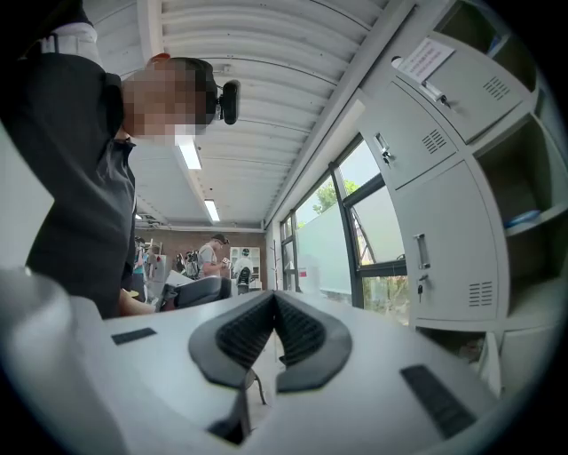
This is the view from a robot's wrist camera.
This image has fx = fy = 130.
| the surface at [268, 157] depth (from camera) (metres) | 2.15 |
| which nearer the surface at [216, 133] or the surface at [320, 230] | surface at [216, 133] |
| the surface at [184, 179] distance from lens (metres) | 2.30 |
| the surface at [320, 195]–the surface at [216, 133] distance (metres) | 1.95 |
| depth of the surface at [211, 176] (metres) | 2.43 |
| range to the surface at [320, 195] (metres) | 2.33 |
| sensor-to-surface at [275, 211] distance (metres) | 3.80 |
